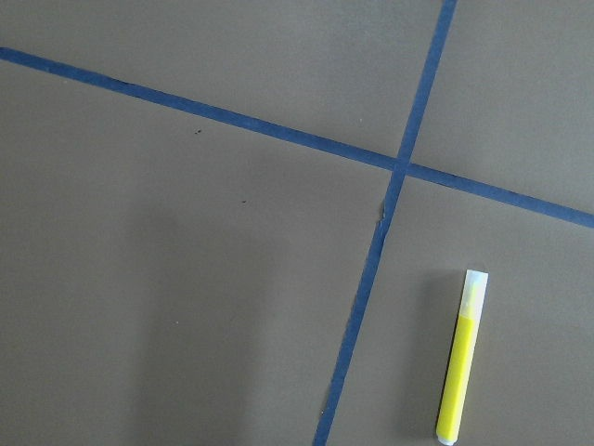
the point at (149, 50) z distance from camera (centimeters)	33.8
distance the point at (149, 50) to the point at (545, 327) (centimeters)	37.7
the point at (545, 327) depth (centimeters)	33.3
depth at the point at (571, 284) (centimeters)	33.2
